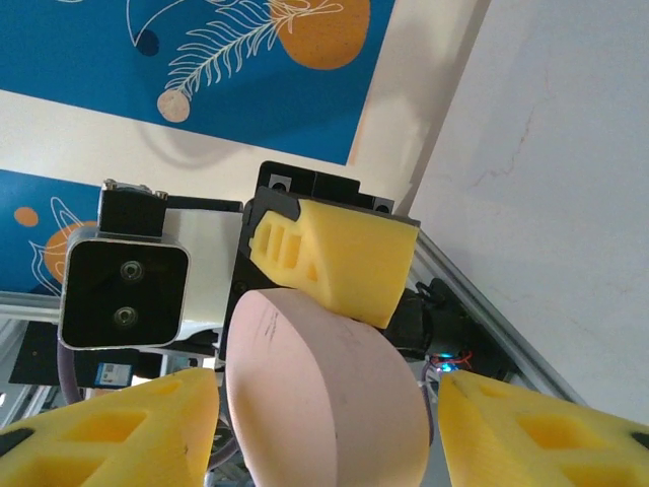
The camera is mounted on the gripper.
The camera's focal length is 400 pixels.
viewer distance to the spot at pixel (382, 64) = 26.4 inches
3D dist the spot at pixel (568, 369) to the spot at pixel (292, 41) = 22.9 inches
farther object (the spot at pixel (568, 369) | the spot at pixel (292, 41)) = The spot at pixel (292, 41)
